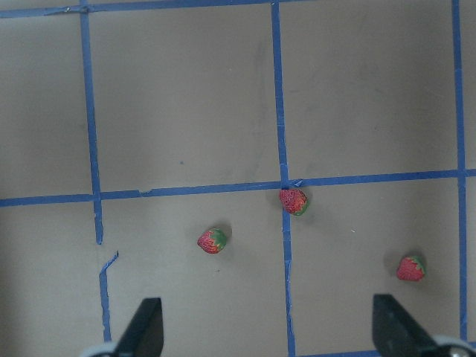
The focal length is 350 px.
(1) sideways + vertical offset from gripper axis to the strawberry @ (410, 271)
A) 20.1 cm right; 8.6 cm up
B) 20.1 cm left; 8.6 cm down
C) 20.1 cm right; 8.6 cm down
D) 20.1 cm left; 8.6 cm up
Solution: C) 20.1 cm right; 8.6 cm down
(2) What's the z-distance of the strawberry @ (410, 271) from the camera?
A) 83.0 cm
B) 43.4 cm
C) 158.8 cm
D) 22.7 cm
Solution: B) 43.4 cm
